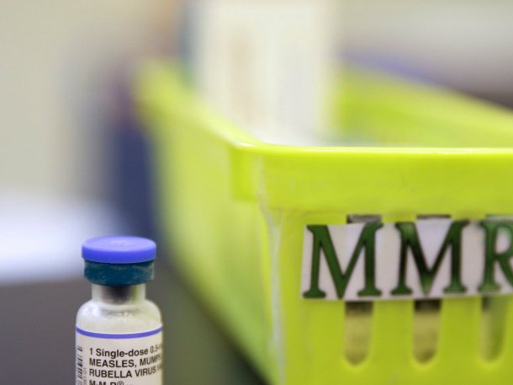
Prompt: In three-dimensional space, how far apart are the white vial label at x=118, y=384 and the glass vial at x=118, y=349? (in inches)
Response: 0.3 inches.

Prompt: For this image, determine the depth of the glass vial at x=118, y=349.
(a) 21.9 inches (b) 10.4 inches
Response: (b) 10.4 inches

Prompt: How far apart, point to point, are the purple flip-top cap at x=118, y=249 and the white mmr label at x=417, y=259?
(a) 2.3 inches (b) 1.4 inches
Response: (a) 2.3 inches

